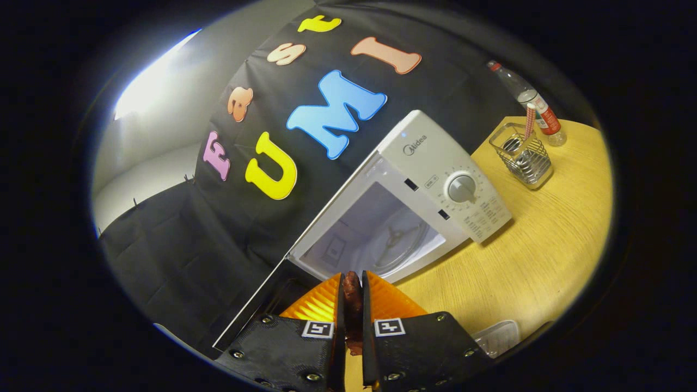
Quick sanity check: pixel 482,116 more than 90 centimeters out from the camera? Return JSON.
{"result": false}
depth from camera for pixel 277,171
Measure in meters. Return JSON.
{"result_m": 0.752}
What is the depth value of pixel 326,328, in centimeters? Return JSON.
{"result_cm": 6.1}
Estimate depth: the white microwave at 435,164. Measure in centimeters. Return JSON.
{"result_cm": 18.7}
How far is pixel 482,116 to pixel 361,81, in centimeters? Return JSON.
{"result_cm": 47.3}
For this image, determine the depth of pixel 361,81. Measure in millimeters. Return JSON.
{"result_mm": 522}
